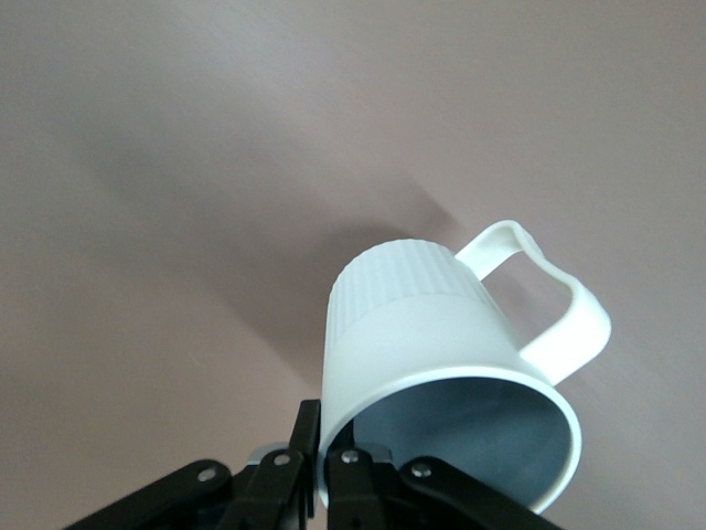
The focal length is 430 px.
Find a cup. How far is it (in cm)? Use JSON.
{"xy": [430, 374], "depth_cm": 11.5}
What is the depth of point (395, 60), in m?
0.242
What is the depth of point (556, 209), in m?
0.243
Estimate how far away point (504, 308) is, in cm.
24.7
